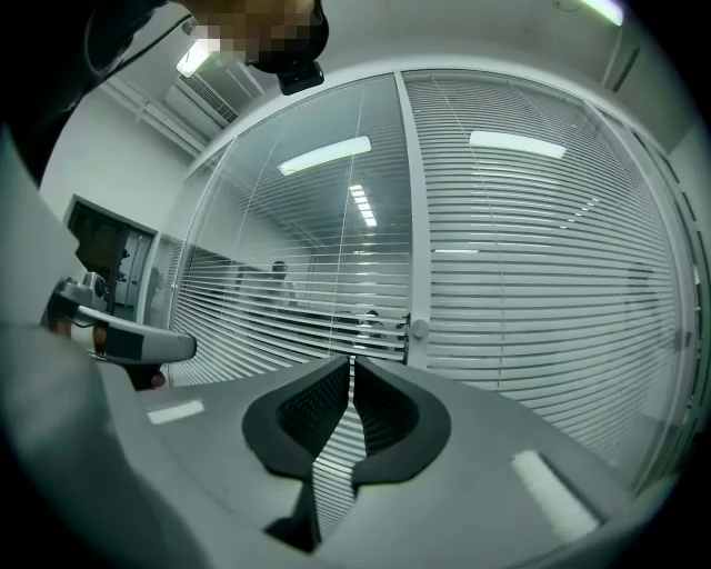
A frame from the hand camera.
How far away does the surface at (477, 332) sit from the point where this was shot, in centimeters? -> It's 26.5cm away.
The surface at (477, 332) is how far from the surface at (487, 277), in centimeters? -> It's about 10.9cm.
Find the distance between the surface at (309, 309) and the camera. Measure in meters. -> 0.381m.
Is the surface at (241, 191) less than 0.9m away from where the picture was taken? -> yep
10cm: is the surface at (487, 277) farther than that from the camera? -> yep
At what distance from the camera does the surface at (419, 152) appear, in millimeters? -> The depth is 338mm.
